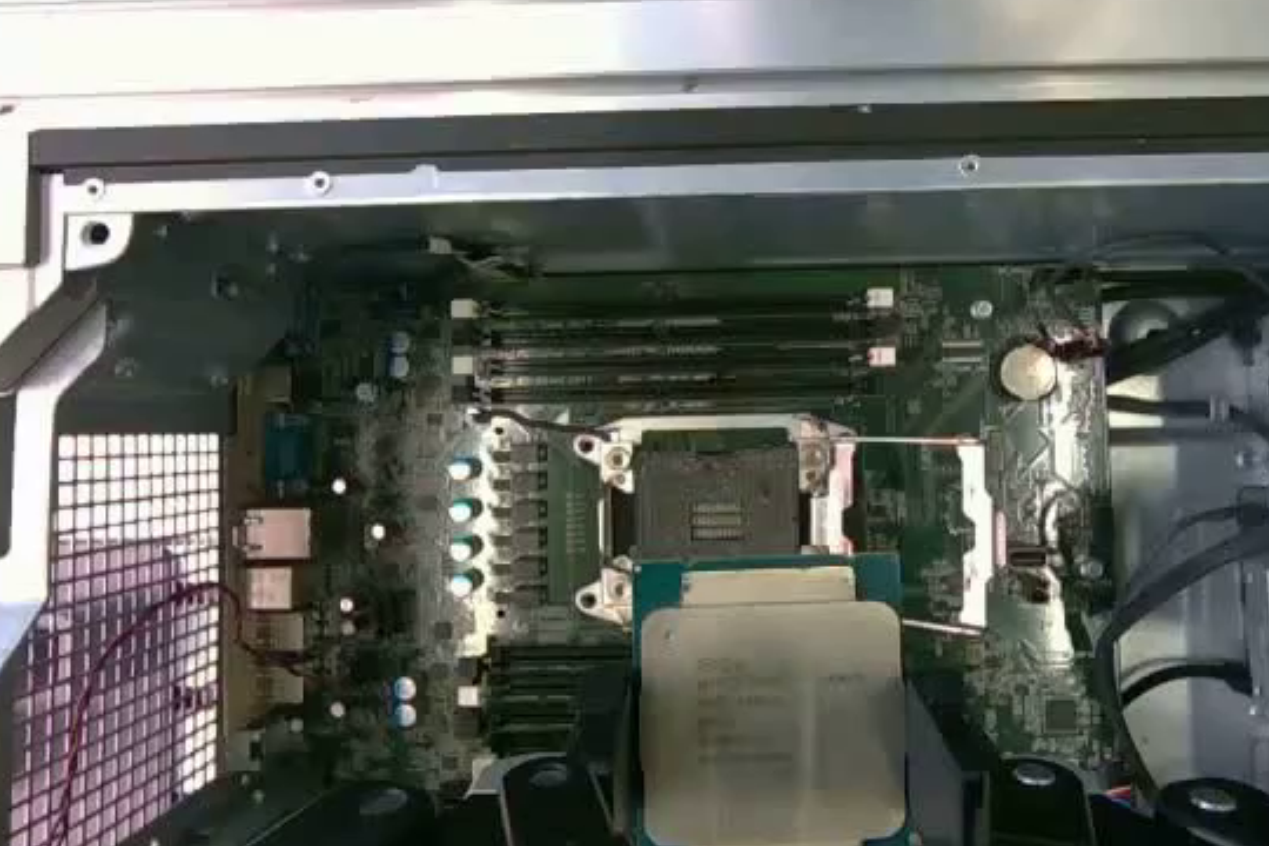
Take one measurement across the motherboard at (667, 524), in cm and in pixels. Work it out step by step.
Actual size ≈ 30.1 cm
Edges: (246, 532), (1106, 517)
Size in the image = sqrt((1106 - 246)^2 + (532 - 517)^2) = 860 px
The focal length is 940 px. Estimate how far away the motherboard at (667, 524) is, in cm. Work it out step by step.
Distance from the camera = focal length * actual size / size in the image = 940 * 30.1 / 860 = 32.9 cm
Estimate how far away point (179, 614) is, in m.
0.281
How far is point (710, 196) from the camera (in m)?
0.201
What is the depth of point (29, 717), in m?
0.221
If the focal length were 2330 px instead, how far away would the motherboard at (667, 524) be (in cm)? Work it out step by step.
Distance from the camera = focal length * actual size / size in the image = 2330 * 30.1 / 860 = 81.5 cm
